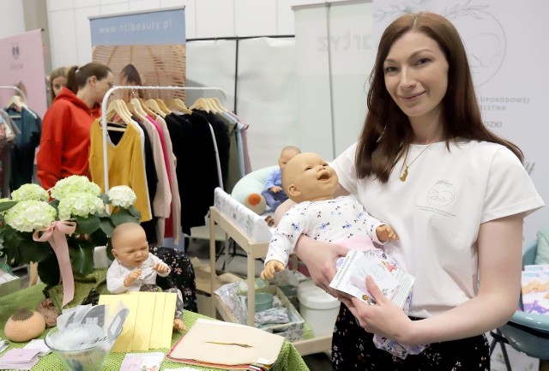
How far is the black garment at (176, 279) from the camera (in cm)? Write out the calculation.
Edges: (149, 246), (197, 312)
Real size ≈ 41.3 cm
Apparent size = √((197 - 149)² + (312 - 246)²) = 82 px
Focal length ≈ 470 px
Depth = focal length × real size / apparent size = 470 × 41.3 / 82 = 236.7 cm
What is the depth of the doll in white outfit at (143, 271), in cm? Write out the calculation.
Edges: (115, 228), (184, 330)
Real size ≈ 39.5 cm
Apparent size = √((184 - 115)² + (330 - 228)²) = 123 px
Depth = focal length × real size / apparent size = 470 × 39.5 / 123 = 150.9 cm
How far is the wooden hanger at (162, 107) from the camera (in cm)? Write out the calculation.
Edges: (157, 98), (169, 114)
Real size ≈ 15.2 cm
Apparent size = √((169 - 157)² + (114 - 98)²) = 20 px
Depth = focal length × real size / apparent size = 470 × 15.2 / 20 = 357.2 cm
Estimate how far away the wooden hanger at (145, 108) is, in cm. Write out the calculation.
Edges: (135, 98), (153, 118)
Real size ≈ 19.2 cm
Apparent size = √((153 - 135)² + (118 - 98)²) = 27 px
Depth = focal length × real size / apparent size = 470 × 19.2 / 27 = 334.2 cm
